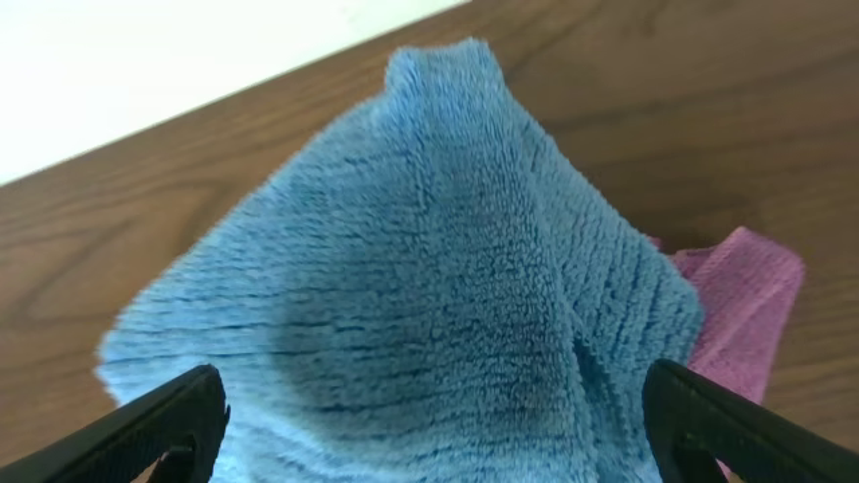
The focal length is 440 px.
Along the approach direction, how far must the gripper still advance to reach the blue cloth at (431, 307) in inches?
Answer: 1.2 inches
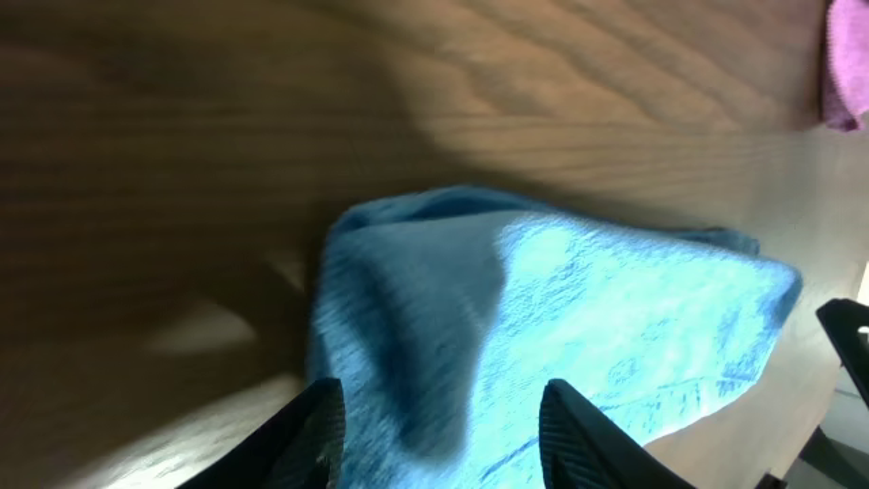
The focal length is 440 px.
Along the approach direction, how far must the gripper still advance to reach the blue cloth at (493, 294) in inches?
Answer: 0.9 inches
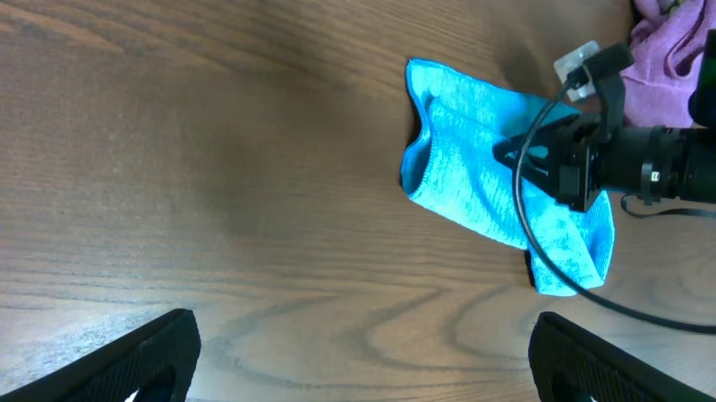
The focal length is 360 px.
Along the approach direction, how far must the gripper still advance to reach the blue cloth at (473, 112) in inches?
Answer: 12.6 inches
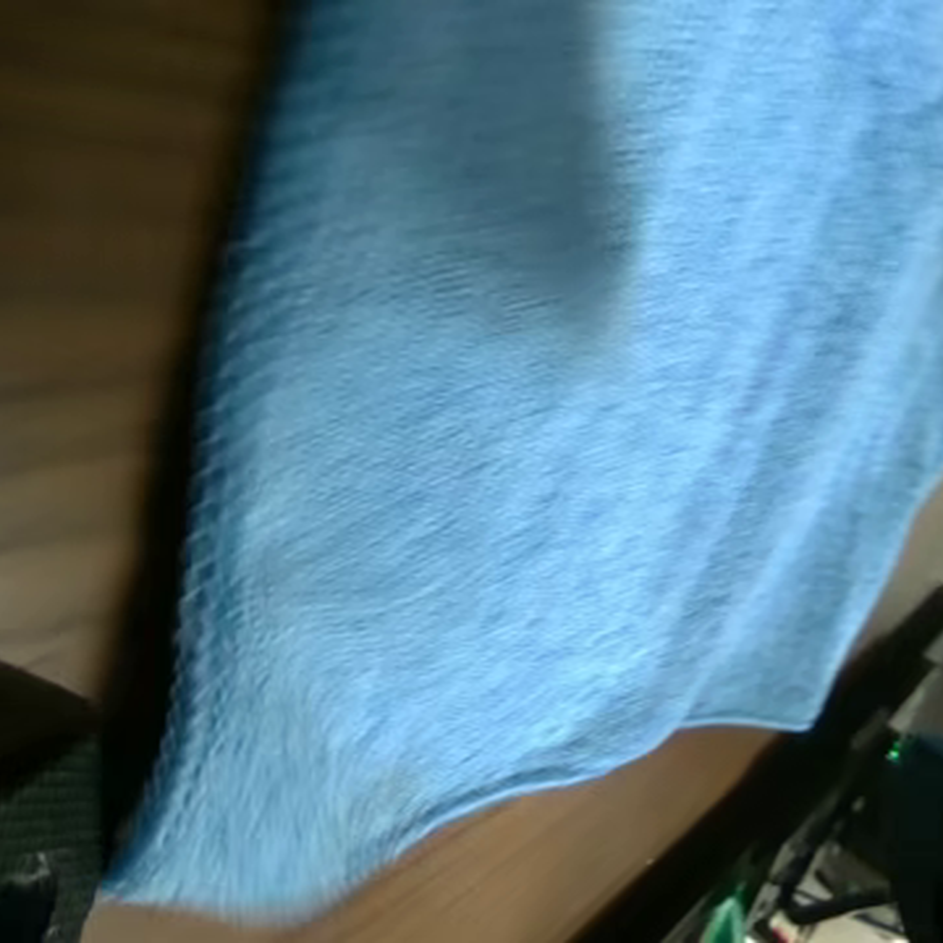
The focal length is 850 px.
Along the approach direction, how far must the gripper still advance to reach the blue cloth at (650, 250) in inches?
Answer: 2.4 inches
